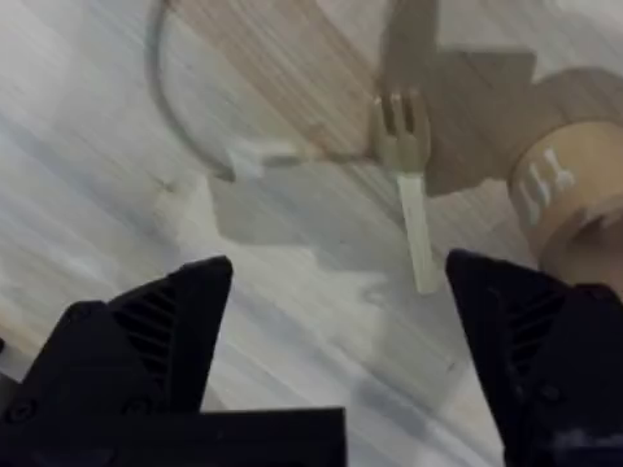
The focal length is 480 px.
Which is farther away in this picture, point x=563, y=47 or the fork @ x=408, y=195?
fork @ x=408, y=195

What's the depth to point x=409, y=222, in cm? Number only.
23.7

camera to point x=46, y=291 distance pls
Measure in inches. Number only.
12.3

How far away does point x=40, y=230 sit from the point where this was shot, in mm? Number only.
282

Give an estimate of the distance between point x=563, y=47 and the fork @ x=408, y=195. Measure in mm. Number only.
89

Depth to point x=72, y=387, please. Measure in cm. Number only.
11.7

